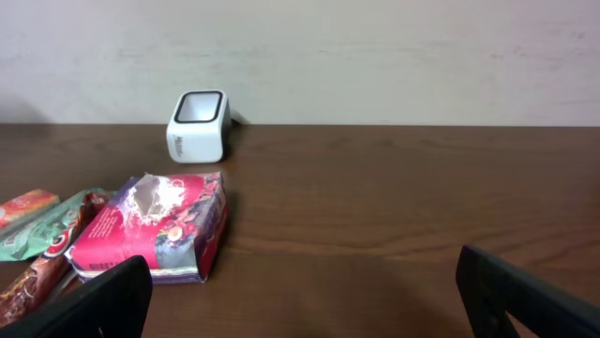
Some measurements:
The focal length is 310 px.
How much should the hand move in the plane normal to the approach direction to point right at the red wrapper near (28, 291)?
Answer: Left: 23.6 cm and down: 13.7 cm.
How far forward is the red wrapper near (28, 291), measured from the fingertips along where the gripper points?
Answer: About 12.2 cm.
